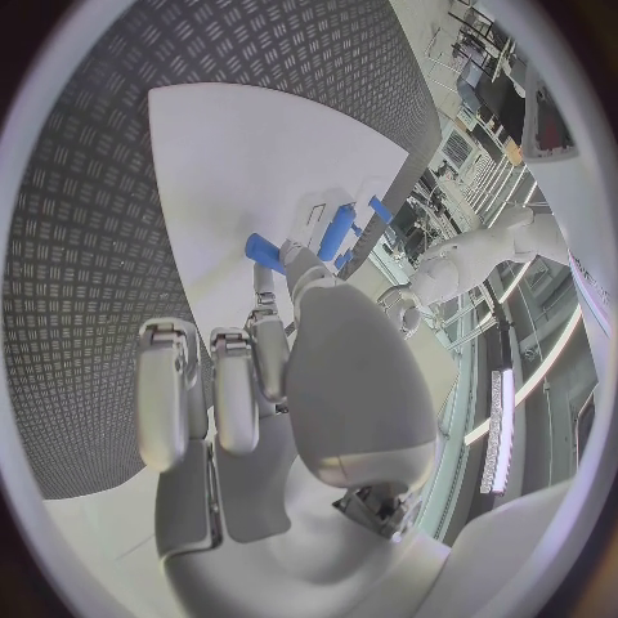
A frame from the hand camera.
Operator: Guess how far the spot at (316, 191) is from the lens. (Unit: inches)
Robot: 5.9 inches
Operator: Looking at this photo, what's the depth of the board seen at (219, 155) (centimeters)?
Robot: 7.1 centimeters
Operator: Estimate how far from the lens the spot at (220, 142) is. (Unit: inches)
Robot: 2.6 inches
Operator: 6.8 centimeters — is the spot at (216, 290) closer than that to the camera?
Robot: No
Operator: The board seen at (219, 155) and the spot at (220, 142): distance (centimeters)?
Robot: 0.6 centimeters
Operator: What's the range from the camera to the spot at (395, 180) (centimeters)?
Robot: 30.7 centimeters
